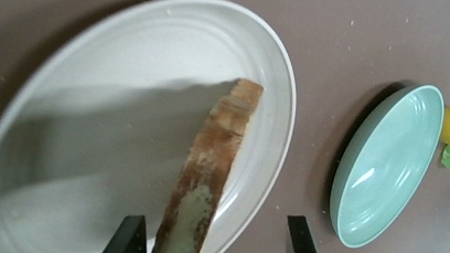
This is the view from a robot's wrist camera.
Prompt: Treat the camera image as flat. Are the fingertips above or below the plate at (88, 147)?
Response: below

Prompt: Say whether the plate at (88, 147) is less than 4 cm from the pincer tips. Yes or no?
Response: no

